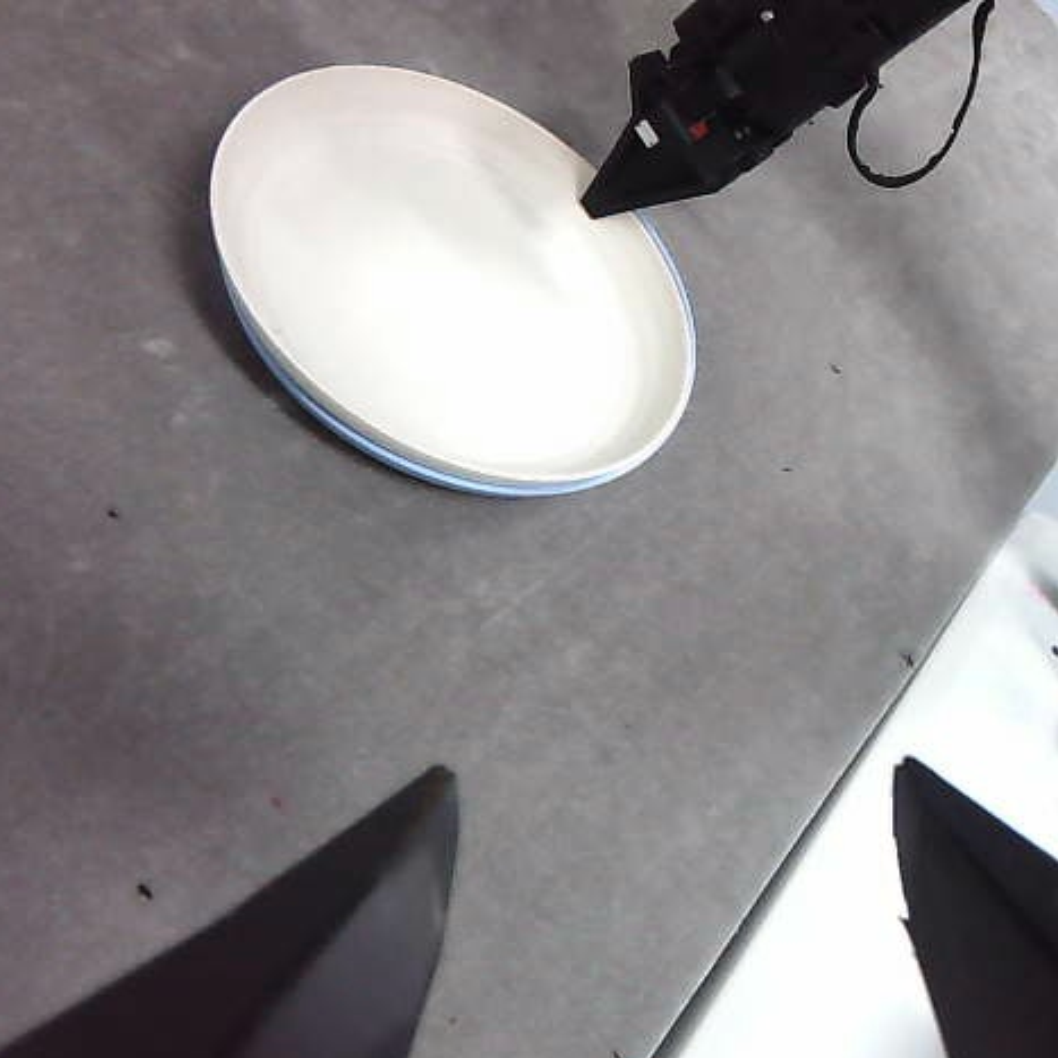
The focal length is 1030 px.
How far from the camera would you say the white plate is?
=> Looks like 446 mm.
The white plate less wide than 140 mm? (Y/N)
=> N
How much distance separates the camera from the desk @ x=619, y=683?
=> Roughly 404 mm.
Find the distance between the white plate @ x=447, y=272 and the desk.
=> Straight line: 193 mm.
